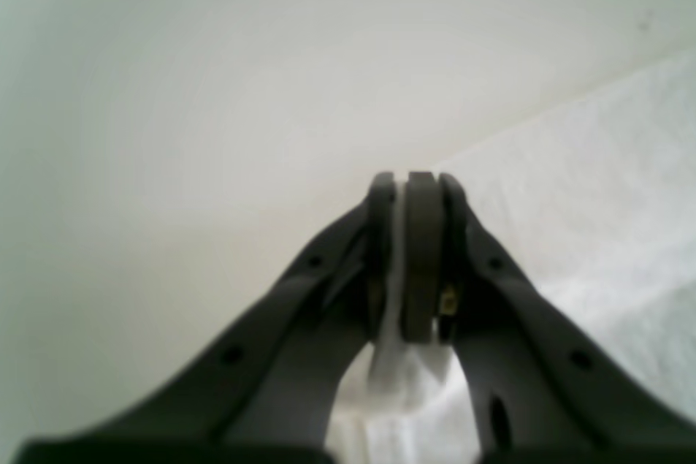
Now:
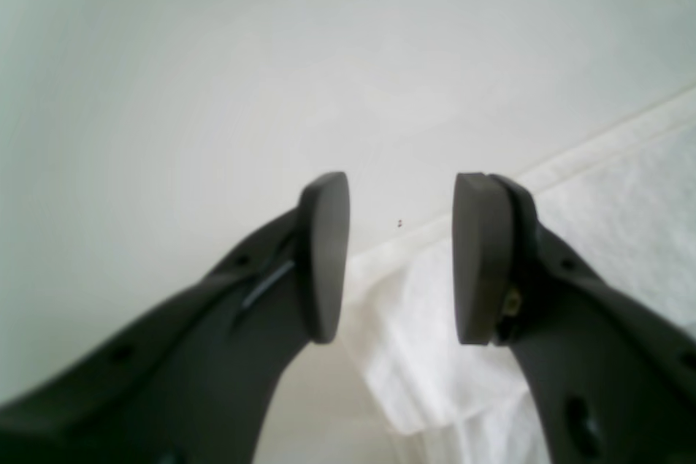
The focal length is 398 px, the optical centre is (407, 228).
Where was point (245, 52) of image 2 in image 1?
[264, 229]
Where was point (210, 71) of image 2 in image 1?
[221, 236]
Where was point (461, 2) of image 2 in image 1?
hidden
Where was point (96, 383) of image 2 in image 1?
on the gripper
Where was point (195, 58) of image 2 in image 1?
[208, 217]
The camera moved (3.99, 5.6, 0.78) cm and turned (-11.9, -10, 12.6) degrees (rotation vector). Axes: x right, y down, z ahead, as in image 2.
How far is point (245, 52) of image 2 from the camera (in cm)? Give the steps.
In image 1: (264, 229)
Lens distortion: small
With the camera's turn undone = (264, 229) rotated by (11.9, 10, -12.6) degrees = (331, 171)
Parallax in y = 171 - 52 = 119 px
Pixels from centre = 171 - 228 = -57 px
Depth = (focal length · move down - pixels from centre · move ahead) / parallax = (398 · 5.6 - (-57) · 0.78) / 119 = (2228.8 - (-44.46)) / 119 = 2273.26 / 119 = 19.1 cm
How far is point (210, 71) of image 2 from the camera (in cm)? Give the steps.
In image 1: (221, 236)
Lens distortion: small
With the camera's turn undone = (221, 236) rotated by (11.9, 10, -12.6) degrees = (296, 186)
Parallax in y = 186 - 71 = 115 px
Pixels from centre = 186 - 228 = -42 px
Depth = (focal length · move down - pixels from centre · move ahead) / parallax = (398 · 5.6 - (-42) · 0.78) / 115 = (2228.8 - (-32.76)) / 115 = 2261.56 / 115 = 19.7 cm
